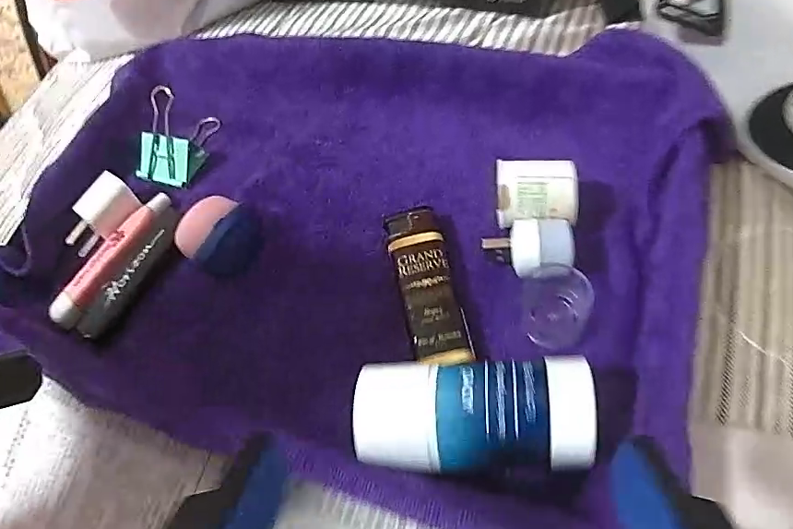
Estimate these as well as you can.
Q1. Quick one: is the blue ADMD balm tube under 0.05 m wide?
A1. yep

Q2. Please, the length of the blue ADMD balm tube, in m?
A2. 0.075

Q3. What's the depth of the towel at (350, 131) in this frame, in m?
A3. 0.288

Q4. What's the depth to the blue ADMD balm tube, in m?
A4. 0.169

